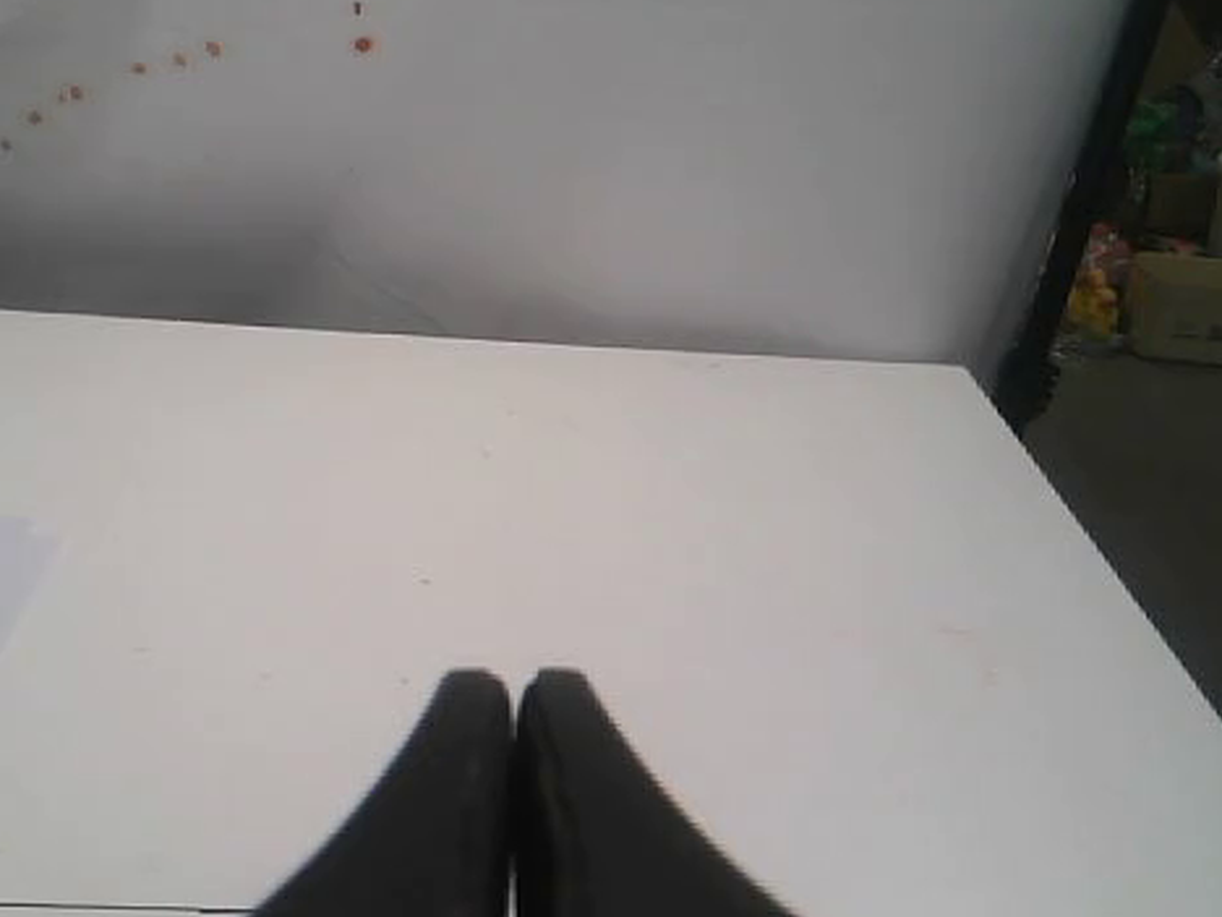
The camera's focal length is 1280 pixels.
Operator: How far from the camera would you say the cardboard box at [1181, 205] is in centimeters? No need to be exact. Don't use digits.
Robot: Three hundred eleven centimetres.
